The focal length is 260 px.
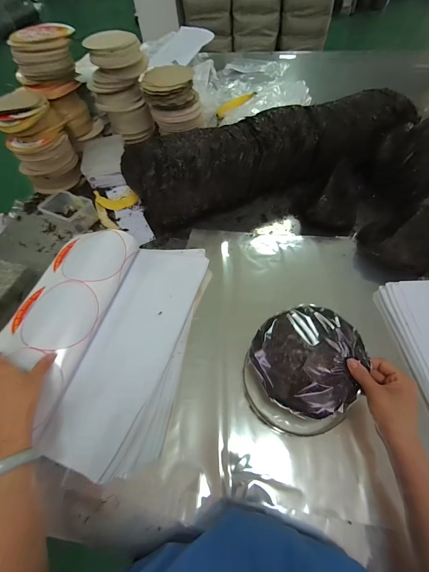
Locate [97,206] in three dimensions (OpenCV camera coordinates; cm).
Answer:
(-33.9, -22.8, 75.7)

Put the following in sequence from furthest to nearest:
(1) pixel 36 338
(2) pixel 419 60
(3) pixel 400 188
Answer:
1. (2) pixel 419 60
2. (3) pixel 400 188
3. (1) pixel 36 338

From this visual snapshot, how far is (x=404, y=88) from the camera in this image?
3.759 ft

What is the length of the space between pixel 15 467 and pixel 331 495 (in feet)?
1.462

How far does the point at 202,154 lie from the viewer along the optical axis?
60.4cm

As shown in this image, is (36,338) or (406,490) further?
(36,338)

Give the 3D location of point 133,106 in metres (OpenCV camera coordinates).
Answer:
(-0.249, -0.556, 0.813)

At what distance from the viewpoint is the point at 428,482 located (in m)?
0.298

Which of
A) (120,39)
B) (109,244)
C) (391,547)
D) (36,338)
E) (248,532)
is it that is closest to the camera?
(248,532)

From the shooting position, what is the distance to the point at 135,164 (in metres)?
0.622

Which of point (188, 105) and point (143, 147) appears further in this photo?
point (188, 105)

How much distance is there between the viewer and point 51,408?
0.451m

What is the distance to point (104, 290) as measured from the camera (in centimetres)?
55.4

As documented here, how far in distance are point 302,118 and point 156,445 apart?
0.795 metres

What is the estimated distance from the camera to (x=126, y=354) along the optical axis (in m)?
0.503

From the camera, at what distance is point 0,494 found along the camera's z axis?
30.8 centimetres

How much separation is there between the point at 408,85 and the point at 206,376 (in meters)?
1.526

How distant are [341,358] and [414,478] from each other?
15.9cm

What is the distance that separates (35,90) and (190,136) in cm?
46.8

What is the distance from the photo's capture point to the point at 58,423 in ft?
1.479

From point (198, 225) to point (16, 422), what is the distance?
1.778 feet

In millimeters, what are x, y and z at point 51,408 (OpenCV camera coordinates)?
(-281, 213, 451)

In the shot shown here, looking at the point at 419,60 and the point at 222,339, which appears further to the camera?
the point at 419,60
